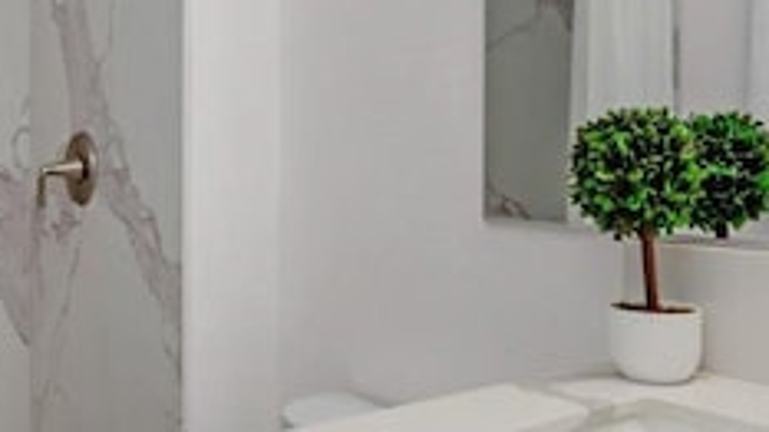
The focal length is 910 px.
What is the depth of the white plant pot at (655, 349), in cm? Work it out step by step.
Edge pixels: (608, 344), (703, 344)
True size: about 9.9 cm
Size in the image = 703 - 608 = 95 px
Distance = focal length * true size / size in the image = 910 * 9.9 / 95 = 94.8 cm
